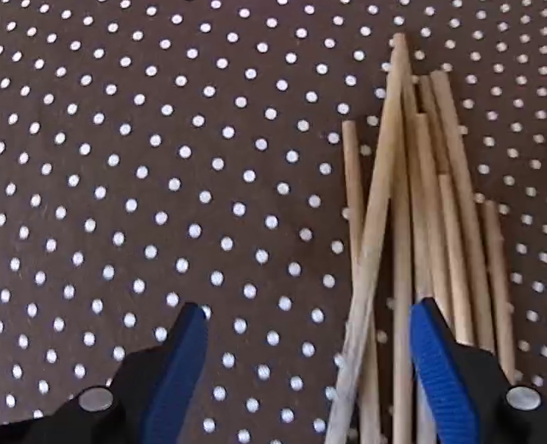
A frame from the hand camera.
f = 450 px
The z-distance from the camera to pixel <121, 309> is 5.5 inches.
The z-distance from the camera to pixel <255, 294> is 5.7 inches.
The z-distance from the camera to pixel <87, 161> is 5.7 inches.
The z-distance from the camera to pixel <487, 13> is 6.5 inches.
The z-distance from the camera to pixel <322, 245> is 5.8 inches.
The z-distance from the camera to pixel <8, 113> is 5.7 inches.
